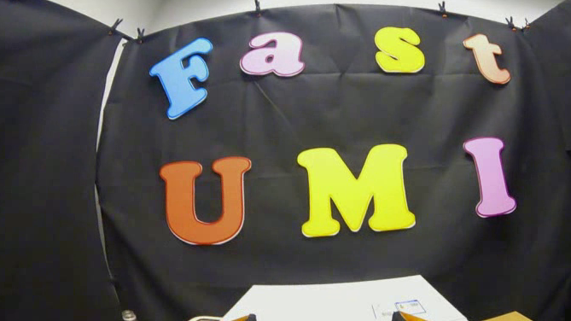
Looking through the camera, the spot at pixel [352, 192] is about thirty-three inches away.
The camera is separated from the spot at pixel [375, 132] by thirty-four inches.
The distance of the spot at pixel [225, 218] from the spot at pixel [375, 132] is about twenty-three inches.
The spot at pixel [375, 112] is at a depth of thirty-five inches.
